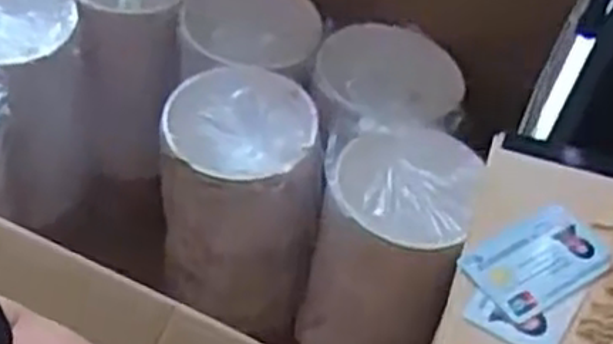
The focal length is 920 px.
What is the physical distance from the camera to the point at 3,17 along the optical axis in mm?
1060

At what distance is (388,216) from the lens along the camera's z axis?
97.6cm

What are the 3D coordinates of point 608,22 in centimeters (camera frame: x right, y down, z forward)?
(34.8, -17.3, 109.7)

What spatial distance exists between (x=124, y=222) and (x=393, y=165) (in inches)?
19.23

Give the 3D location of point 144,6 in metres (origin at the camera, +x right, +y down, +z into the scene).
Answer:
(-0.203, -0.207, 1.150)

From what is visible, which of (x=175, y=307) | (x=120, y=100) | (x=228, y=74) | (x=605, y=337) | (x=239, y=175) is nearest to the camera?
(x=605, y=337)

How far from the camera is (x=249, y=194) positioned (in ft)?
3.198

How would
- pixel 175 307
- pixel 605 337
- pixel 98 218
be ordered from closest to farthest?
pixel 605 337
pixel 175 307
pixel 98 218

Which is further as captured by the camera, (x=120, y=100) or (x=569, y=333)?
(x=120, y=100)

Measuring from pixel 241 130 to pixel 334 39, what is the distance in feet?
0.718

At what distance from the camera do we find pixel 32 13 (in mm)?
1079

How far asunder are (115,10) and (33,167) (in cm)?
25.9

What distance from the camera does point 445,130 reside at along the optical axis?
1076mm

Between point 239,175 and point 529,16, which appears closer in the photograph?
point 239,175

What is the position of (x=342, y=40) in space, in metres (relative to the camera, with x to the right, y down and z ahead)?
(0.044, -0.164, 1.159)

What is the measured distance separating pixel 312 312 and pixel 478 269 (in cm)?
58.7

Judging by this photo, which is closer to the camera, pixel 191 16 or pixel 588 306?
pixel 588 306

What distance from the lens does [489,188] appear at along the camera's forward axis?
99.8cm

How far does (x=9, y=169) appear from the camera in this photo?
3.251 ft

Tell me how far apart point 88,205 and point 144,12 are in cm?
33.8

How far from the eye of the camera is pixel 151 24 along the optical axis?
1.137 m

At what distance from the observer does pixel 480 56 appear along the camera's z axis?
1346 mm

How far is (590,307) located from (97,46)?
79.8 cm
